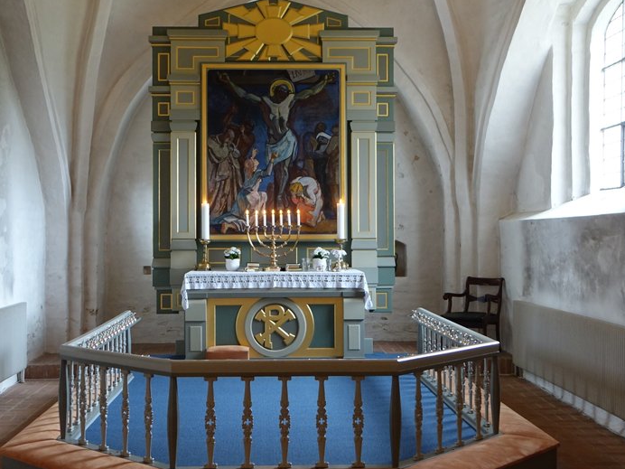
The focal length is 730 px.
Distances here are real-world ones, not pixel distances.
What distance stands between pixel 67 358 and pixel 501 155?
7109mm

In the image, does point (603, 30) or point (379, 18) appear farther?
point (379, 18)

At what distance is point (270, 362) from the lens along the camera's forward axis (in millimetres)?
4397

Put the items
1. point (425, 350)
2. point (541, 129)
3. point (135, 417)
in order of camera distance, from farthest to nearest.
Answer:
point (541, 129) → point (425, 350) → point (135, 417)

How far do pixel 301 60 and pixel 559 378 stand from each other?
5229 mm

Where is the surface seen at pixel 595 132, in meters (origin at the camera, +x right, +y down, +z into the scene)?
(3.36, -1.21, 8.69)

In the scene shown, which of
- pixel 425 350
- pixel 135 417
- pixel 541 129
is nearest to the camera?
pixel 135 417

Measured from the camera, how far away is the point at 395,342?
1187cm

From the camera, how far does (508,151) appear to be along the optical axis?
1031cm

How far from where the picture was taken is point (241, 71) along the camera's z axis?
392 inches

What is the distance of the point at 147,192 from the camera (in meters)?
11.7

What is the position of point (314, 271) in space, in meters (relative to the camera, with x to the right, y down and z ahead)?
(0.02, 0.45, 8.91)

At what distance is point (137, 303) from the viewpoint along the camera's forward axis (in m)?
11.7

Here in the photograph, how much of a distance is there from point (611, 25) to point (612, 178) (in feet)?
5.85

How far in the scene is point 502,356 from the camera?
9704 mm

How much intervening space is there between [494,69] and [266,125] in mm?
3145

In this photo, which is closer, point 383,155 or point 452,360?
point 452,360

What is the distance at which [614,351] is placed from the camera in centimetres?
655

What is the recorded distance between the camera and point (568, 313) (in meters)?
7.74

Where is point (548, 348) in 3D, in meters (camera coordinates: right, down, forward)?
(2.63, 1.27, 8.21)

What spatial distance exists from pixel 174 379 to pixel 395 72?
797 centimetres

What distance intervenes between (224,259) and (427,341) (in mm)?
3104

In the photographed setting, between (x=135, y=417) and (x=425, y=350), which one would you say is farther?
(x=425, y=350)
